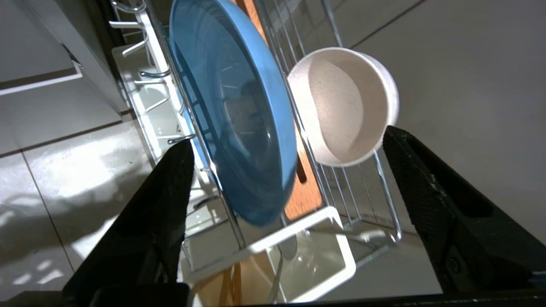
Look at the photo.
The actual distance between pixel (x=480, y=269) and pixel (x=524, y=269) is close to 8 mm.
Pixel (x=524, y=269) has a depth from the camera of 60 mm.
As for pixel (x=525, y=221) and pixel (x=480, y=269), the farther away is pixel (x=525, y=221).
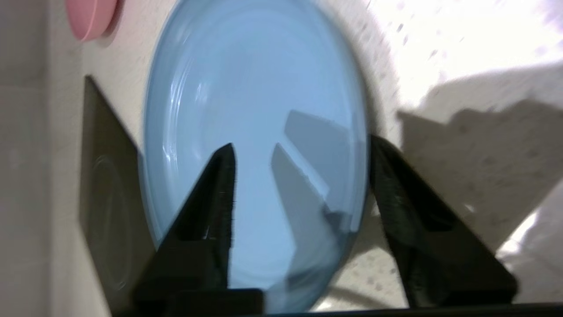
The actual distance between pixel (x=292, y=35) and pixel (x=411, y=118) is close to 81 mm.
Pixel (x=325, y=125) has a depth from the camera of 150 mm.
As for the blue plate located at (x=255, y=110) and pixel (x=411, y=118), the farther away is the blue plate located at (x=255, y=110).
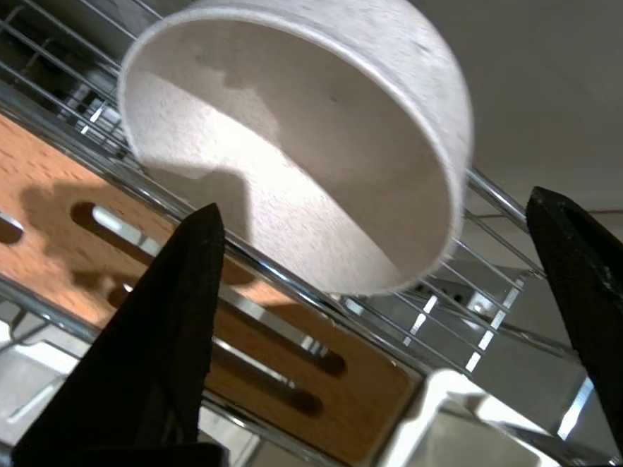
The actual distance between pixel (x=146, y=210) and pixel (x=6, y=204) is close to 41 mm.
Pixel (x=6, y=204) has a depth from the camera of 149 mm.
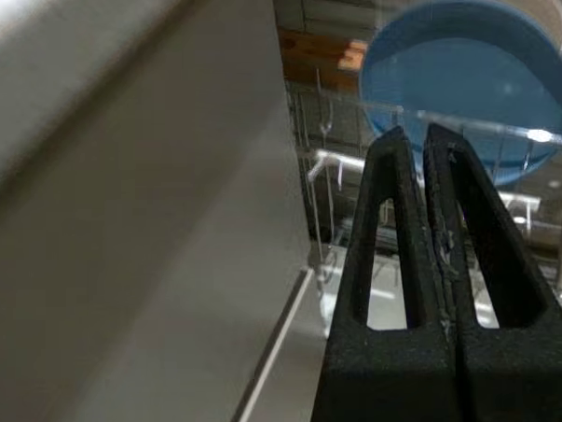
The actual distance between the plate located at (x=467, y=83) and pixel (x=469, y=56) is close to 26 mm.
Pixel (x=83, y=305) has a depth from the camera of 360 mm.
